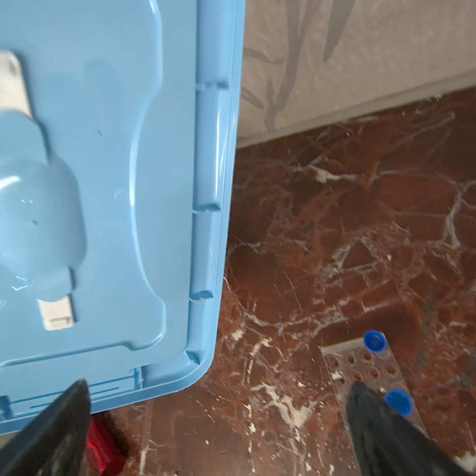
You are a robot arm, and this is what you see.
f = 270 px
Operator: Looking at the image, does the blue lid seen at (130, 146) sit to the right of the end effector? True or false?
Robot: false
Operator: From the tips of the fingers, how far forward along the approach axis is the blue lid seen at (130, 146)? Report lengths in cm. A rough figure will do. Number only.
Robot: 10
